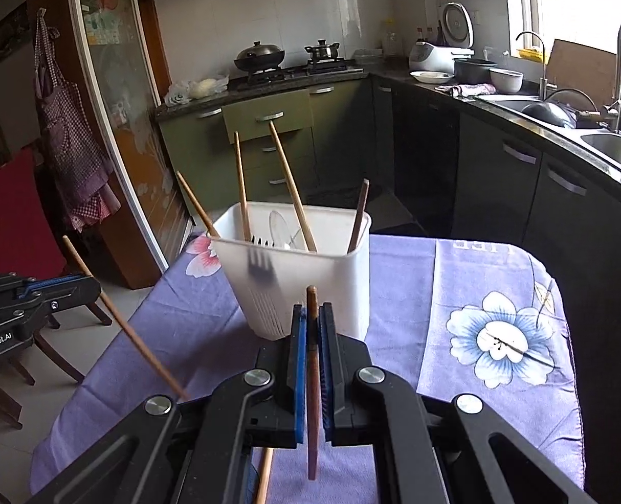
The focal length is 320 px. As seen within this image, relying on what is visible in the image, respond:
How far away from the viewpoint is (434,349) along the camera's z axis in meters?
0.33

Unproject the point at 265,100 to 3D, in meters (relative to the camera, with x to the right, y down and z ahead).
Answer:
(-0.244, -0.816, 1.557)

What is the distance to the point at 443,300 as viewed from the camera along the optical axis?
1.267 feet

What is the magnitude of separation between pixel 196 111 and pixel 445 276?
167.8 centimetres

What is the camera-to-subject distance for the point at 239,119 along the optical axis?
159.0 cm

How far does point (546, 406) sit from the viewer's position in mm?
237

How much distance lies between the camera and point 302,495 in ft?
0.74

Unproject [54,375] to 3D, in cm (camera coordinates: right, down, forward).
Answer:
(-137.3, 68.8, 118.0)

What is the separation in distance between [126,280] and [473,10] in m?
2.60

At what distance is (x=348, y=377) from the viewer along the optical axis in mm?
84

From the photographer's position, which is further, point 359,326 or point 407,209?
point 407,209

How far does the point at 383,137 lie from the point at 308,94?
0.52 metres

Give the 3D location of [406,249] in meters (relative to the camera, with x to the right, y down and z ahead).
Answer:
(0.150, -0.003, 0.476)

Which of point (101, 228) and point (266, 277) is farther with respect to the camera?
point (101, 228)

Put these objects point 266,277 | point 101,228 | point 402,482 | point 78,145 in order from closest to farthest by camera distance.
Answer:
point 402,482, point 266,277, point 78,145, point 101,228

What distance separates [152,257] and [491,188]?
1.55m

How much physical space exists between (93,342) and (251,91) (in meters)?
1.63

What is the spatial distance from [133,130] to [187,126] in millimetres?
384

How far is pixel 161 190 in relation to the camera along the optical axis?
163.8 cm

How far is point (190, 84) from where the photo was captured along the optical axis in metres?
1.66

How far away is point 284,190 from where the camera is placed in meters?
2.04

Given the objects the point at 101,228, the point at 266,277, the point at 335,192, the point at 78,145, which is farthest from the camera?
the point at 335,192

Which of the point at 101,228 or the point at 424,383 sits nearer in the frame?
the point at 424,383
